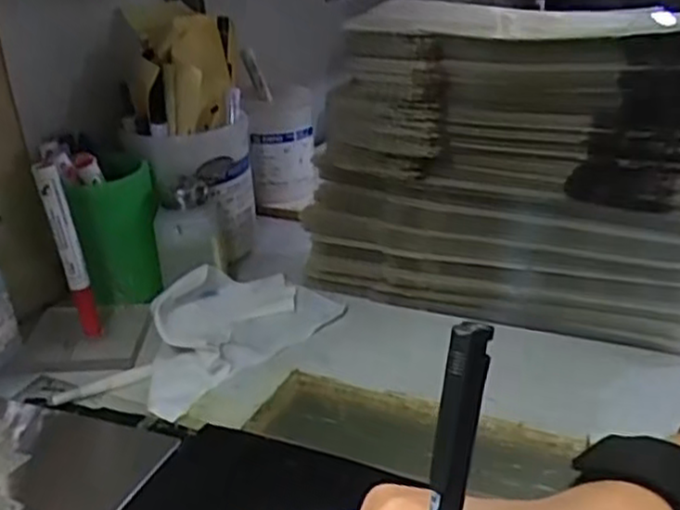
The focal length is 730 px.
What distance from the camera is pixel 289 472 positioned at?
1.460ft

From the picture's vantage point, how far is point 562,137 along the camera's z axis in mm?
500

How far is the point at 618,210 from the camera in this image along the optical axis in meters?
0.506

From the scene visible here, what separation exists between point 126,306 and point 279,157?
0.896ft

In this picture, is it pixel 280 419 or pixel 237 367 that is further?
pixel 237 367

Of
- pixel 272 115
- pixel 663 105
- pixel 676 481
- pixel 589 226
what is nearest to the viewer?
pixel 676 481

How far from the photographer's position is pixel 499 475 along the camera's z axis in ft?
1.398

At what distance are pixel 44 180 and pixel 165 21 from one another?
193mm

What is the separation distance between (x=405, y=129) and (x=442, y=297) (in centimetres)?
14.3

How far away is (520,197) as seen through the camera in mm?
541

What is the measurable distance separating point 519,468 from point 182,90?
407 mm

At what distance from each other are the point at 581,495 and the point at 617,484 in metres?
0.013

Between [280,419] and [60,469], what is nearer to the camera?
[280,419]

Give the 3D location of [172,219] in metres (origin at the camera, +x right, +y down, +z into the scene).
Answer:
(-0.141, -0.030, 0.610)

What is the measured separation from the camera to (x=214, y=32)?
2.159 ft

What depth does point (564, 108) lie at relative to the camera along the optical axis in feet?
1.599

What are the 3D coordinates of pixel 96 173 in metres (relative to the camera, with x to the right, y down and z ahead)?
(-0.195, -0.065, 0.582)

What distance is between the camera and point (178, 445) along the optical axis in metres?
0.468

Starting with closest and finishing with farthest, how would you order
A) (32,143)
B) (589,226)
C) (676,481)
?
(676,481)
(589,226)
(32,143)

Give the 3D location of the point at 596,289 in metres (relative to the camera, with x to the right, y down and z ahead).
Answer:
(0.191, 0.026, 0.540)

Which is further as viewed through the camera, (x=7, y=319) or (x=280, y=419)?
(x=7, y=319)

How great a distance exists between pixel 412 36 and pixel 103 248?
0.302 m

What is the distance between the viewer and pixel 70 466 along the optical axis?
56.7 cm
